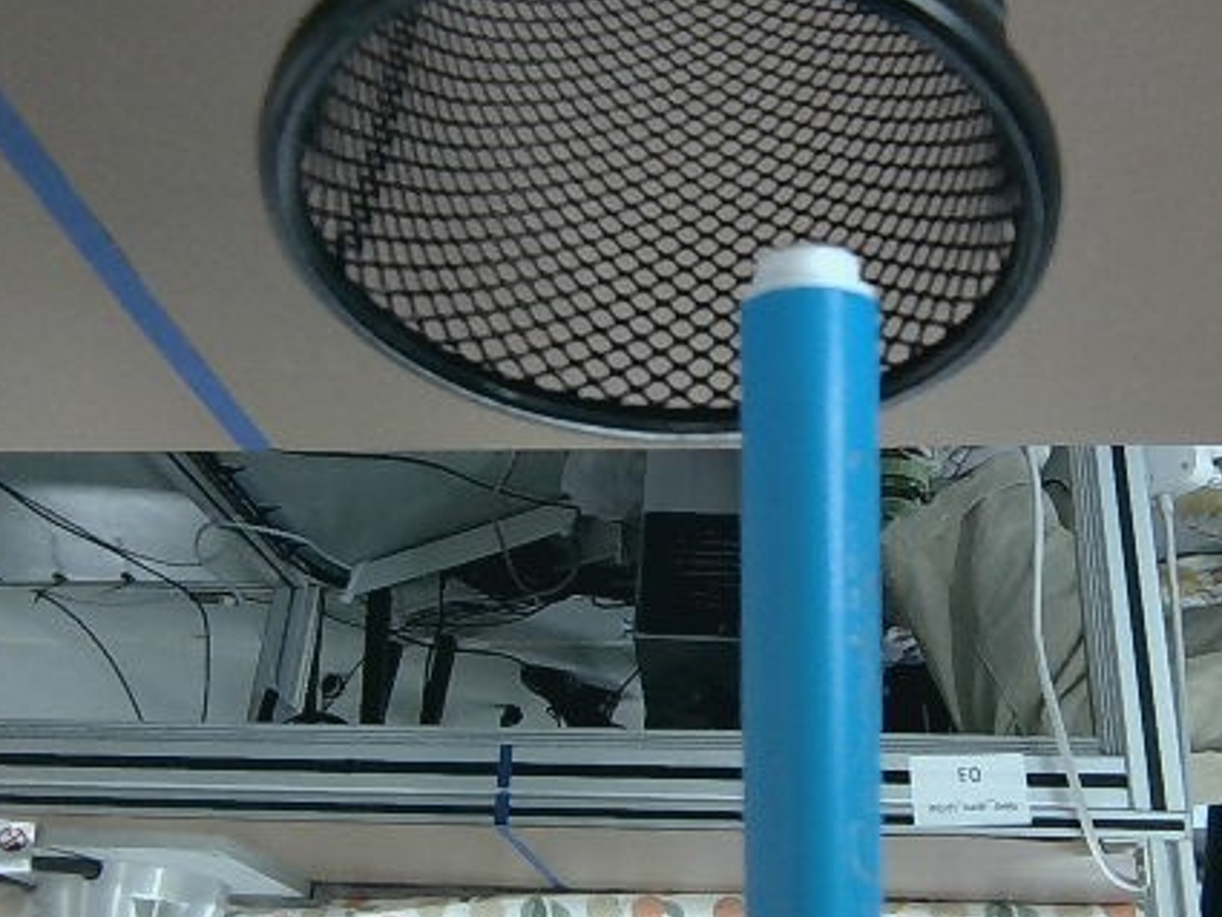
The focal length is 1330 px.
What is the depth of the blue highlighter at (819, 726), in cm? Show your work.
True size: about 1.2 cm
Edge pixels: (742, 728), (880, 726)
Apparent size = sqrt((880 - 742)^2 + (728 - 726)^2) = 138 px
Depth = focal length * true size / apparent size = 1330 * 1.2 / 138 = 11.6 cm
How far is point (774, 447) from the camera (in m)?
0.12
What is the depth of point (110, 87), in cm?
33.4
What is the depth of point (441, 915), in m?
0.96
